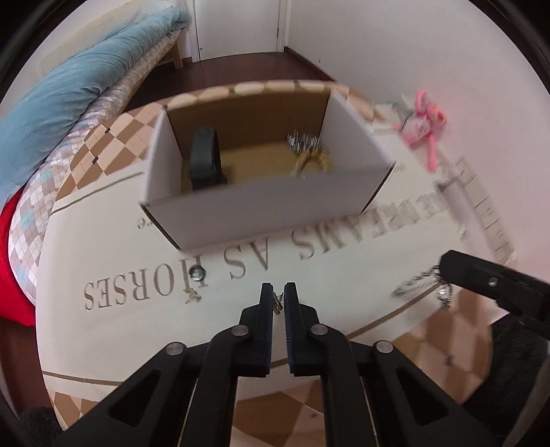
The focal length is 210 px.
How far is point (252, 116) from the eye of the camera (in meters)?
0.196

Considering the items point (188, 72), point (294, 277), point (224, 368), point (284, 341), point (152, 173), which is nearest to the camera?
point (224, 368)

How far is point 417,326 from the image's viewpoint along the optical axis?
0.494ft

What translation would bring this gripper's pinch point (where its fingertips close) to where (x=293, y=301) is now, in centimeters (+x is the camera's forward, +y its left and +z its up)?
(-3.3, -0.8, 0.2)

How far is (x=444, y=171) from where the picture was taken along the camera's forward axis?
59.8cm

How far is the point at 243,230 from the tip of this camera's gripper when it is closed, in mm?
60

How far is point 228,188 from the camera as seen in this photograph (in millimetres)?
118

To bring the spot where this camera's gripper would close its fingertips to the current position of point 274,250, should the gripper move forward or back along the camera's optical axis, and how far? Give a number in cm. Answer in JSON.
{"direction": "forward", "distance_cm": 4.8}

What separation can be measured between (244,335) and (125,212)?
0.199 metres

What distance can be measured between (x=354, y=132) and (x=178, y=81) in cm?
178.0

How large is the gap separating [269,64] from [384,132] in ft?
5.715

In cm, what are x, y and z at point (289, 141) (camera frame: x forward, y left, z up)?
(23.0, -1.6, 10.7)

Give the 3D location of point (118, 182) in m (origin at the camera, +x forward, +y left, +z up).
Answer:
(0.204, 0.198, 0.064)

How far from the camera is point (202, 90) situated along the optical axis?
0.990ft

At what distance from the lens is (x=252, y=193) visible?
12.8 centimetres

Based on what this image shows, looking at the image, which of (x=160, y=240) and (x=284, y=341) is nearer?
(x=284, y=341)

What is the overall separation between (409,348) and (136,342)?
240mm

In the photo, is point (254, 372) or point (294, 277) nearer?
point (254, 372)

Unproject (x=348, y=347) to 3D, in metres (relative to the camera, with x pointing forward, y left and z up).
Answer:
(0.067, -0.026, -0.042)

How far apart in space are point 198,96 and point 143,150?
0.146 m

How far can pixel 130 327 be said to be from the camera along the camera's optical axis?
0.449 feet

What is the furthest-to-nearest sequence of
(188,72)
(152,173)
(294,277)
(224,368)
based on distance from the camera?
1. (188,72)
2. (294,277)
3. (152,173)
4. (224,368)

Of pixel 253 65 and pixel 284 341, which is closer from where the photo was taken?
pixel 284 341

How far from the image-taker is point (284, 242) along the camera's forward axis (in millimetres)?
181

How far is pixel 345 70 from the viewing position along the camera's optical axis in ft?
3.209

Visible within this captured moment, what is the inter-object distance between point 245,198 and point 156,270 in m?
0.106

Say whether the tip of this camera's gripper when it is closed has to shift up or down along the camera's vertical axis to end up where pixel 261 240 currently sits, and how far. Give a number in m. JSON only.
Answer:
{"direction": "up", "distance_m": 0.029}
